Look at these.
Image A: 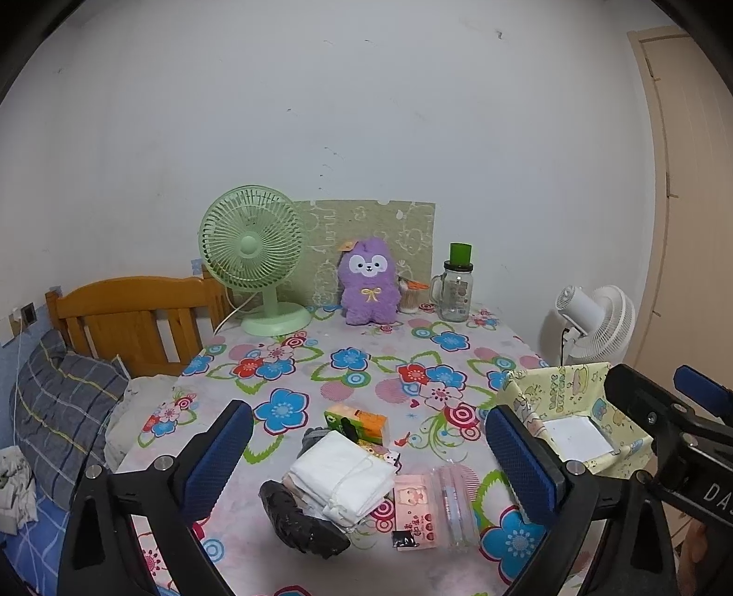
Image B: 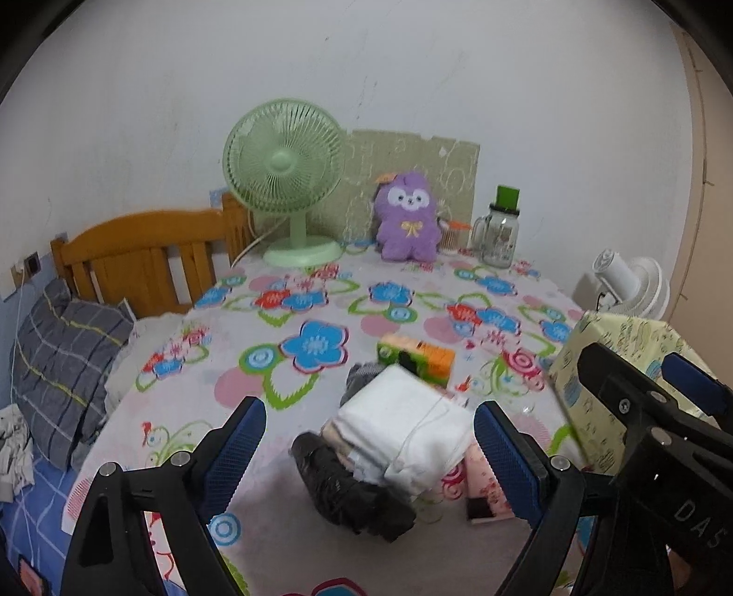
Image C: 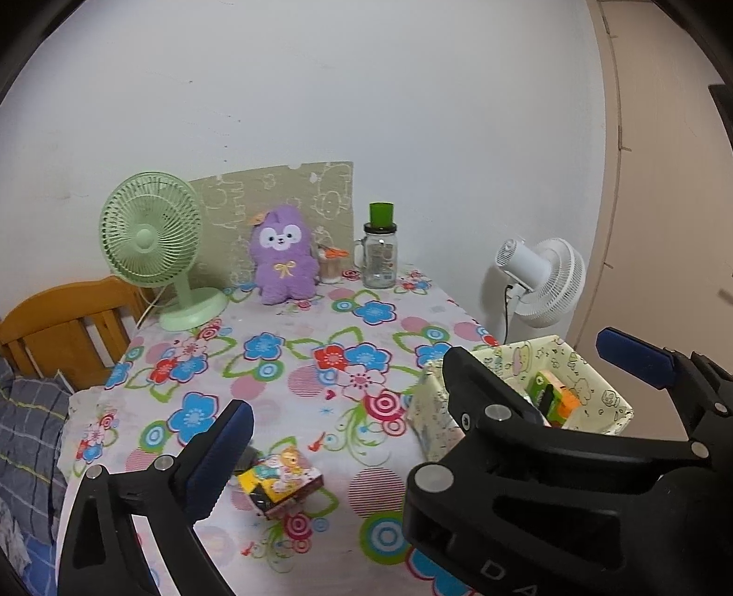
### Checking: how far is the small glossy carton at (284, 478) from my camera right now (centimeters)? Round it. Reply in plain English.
That's 23 centimeters.

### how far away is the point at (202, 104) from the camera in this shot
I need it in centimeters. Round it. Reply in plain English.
I'd say 48 centimeters.

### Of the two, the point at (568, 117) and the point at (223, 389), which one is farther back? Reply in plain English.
Farther: the point at (568, 117)

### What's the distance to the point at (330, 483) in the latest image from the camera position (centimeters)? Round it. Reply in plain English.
I'd say 25 centimeters.

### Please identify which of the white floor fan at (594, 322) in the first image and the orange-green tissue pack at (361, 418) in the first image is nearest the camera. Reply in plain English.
The orange-green tissue pack sits closer.

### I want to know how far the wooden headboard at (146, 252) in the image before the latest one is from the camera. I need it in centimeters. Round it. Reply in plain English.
Roughly 68 centimeters from the viewpoint.

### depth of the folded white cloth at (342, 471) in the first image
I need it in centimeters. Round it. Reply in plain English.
The camera is 23 centimeters from the folded white cloth at (342, 471) in the first image.

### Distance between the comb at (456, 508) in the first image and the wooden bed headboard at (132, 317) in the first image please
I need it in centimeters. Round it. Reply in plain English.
I get 101 centimeters.

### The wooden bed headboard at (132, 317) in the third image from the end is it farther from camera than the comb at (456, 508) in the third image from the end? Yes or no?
yes

